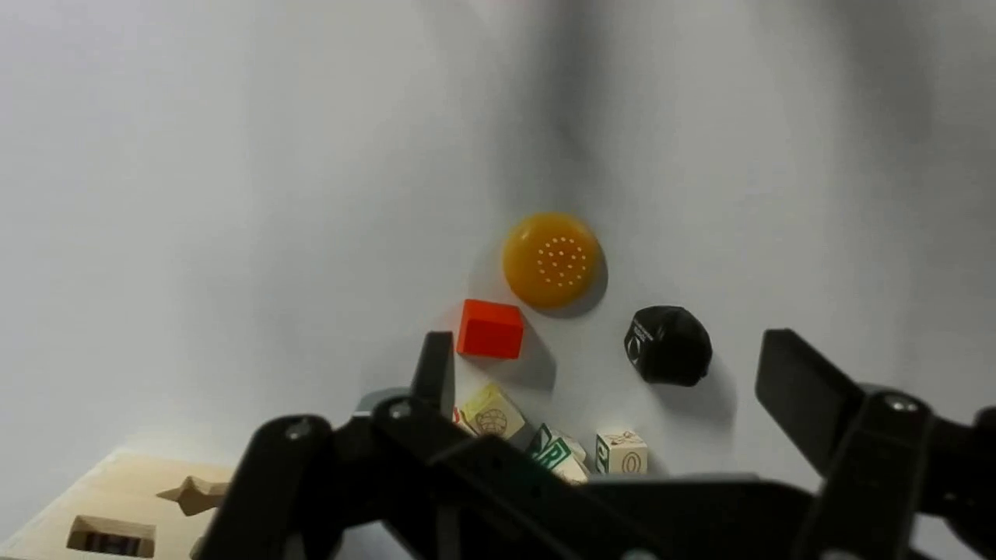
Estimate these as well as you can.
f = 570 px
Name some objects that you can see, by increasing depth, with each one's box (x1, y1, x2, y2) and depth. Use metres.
1. wooden letter block: [0, 453, 232, 560]; 0.335 m
2. red cube: [457, 299, 524, 359]; 0.380 m
3. black polyhedral object: [623, 306, 713, 387]; 0.386 m
4. orange round object: [503, 212, 602, 308]; 0.395 m
5. wooden letter block: [595, 431, 648, 474]; 0.418 m
6. wooden letter block: [526, 423, 586, 464]; 0.423 m

